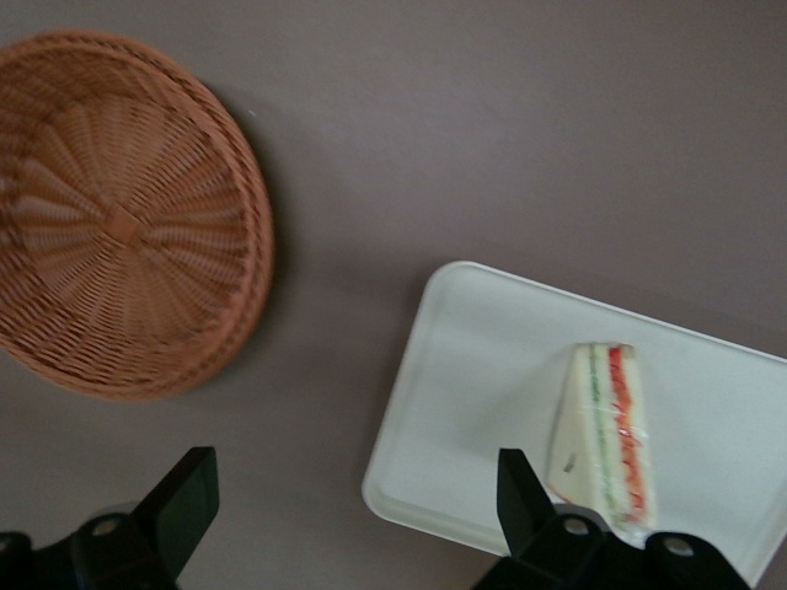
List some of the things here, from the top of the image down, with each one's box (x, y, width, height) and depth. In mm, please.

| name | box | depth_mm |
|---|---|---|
| brown wicker basket | [0, 31, 273, 368] | 417 |
| white tray | [363, 262, 424, 323] | 430 |

